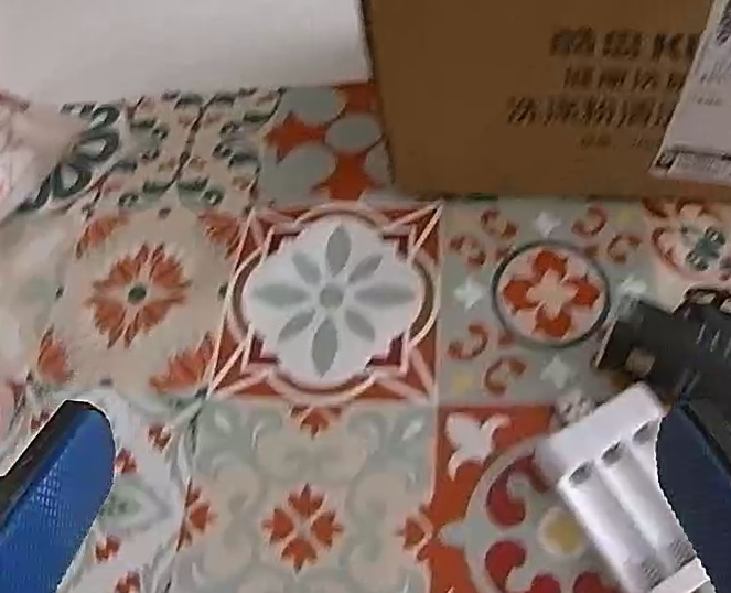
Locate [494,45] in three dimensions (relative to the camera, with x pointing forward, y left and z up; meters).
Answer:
(0.234, -0.047, 0.092)

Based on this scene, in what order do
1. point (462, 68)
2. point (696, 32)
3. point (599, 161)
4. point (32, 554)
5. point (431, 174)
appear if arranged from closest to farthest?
1. point (32, 554)
2. point (696, 32)
3. point (462, 68)
4. point (599, 161)
5. point (431, 174)

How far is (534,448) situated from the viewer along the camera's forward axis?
0.790 feet

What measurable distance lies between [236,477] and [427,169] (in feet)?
0.508

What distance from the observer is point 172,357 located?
283mm

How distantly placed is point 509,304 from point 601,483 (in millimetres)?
86

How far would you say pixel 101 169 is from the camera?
36.1 cm

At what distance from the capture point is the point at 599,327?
0.862 ft

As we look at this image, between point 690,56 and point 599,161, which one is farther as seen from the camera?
point 599,161

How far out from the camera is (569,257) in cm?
28.6

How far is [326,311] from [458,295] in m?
0.056

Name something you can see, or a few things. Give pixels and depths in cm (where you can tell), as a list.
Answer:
- short cable (706, 344)
- open brown cardboard box (646, 19): 21.0 cm

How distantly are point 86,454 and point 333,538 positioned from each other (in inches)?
5.73

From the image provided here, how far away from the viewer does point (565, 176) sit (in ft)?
0.945

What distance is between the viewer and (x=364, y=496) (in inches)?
9.48

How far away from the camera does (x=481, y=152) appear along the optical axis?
0.930 ft

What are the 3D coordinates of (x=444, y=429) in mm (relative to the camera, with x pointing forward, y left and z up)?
(251, -29, -50)

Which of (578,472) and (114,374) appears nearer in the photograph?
(578,472)
